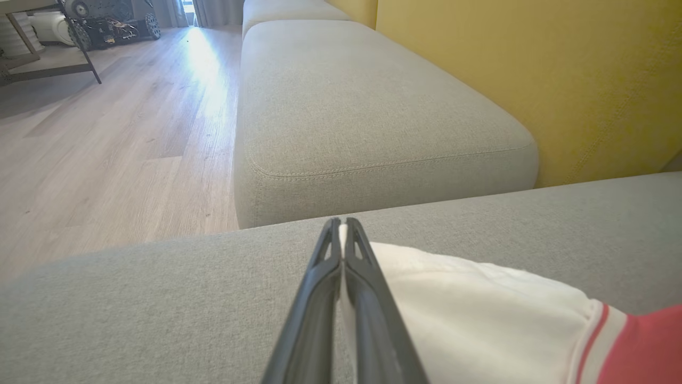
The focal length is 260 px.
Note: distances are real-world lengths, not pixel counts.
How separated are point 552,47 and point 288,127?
51.2 cm

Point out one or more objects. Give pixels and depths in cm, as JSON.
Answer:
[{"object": "wheeled machine", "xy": [106, 21], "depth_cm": 203.8}, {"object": "yellow backrest", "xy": [533, 80], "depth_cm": 51.3}]

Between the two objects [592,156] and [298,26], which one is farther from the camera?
[298,26]

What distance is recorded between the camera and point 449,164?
42.0 cm

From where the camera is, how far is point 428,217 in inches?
10.79

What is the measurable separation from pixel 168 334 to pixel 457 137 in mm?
455

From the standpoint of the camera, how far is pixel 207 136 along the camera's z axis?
1.083 meters

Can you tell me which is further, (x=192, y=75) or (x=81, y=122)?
(x=192, y=75)

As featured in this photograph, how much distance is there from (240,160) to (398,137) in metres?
0.259

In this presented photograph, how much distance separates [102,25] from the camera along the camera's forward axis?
2.028m

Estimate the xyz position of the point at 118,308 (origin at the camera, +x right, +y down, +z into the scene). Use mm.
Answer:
(-168, 79, 189)

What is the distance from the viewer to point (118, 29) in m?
2.100

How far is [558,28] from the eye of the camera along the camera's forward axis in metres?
0.449

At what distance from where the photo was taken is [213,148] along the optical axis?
1020mm

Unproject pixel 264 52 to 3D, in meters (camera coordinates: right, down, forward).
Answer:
(-0.219, -0.434, 0.736)

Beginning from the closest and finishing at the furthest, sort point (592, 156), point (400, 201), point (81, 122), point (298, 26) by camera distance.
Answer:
point (400, 201), point (592, 156), point (298, 26), point (81, 122)

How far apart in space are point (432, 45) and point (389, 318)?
3.140 ft

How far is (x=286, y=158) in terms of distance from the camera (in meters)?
0.383
